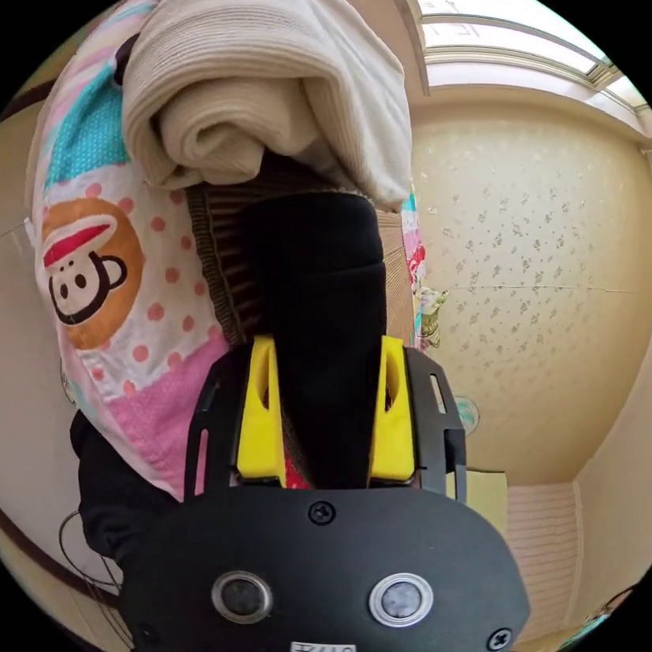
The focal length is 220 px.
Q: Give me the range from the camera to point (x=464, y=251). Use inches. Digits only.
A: 57.9
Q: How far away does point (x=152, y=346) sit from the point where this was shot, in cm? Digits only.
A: 11.0
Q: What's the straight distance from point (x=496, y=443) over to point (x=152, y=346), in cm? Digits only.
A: 302.4
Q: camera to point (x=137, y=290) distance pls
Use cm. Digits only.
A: 10.0
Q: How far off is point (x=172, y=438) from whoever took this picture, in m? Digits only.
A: 0.120
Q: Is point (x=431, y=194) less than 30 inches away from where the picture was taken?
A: no
